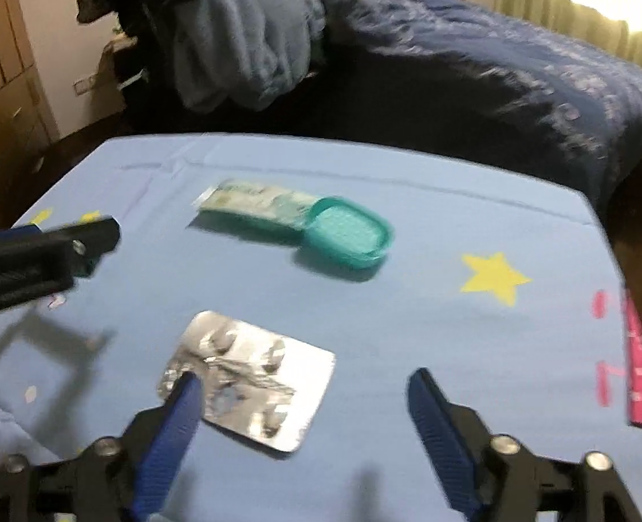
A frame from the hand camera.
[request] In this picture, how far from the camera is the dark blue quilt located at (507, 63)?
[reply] 454mm
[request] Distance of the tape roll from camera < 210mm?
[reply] not visible
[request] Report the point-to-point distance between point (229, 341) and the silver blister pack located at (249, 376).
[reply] 23mm
